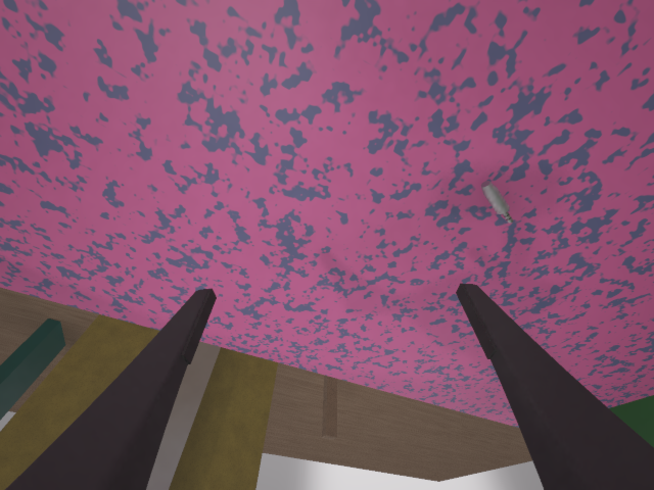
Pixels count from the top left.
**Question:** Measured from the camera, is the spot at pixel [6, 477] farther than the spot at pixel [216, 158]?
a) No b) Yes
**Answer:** b

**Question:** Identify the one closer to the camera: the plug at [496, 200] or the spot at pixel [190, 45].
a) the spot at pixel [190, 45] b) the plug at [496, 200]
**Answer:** a

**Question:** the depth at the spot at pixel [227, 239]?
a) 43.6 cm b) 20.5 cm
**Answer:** b

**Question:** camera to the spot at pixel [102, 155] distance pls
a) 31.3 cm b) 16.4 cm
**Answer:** b

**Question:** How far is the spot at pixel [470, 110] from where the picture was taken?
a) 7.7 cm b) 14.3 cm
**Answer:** b

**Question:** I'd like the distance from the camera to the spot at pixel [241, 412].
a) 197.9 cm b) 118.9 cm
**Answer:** b

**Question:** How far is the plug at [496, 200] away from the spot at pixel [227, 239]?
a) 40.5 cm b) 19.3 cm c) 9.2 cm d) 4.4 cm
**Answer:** b

